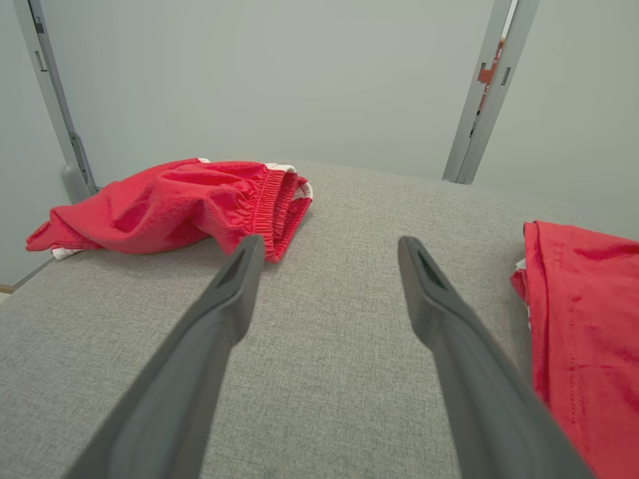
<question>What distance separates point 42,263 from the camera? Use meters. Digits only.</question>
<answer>0.631</answer>
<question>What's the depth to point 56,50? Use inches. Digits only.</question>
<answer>28.3</answer>
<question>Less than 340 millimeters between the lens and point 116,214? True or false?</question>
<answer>true</answer>
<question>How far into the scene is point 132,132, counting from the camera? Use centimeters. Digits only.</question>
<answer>81.3</answer>
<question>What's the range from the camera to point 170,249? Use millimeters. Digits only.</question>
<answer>270</answer>
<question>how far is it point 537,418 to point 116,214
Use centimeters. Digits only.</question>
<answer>29.5</answer>
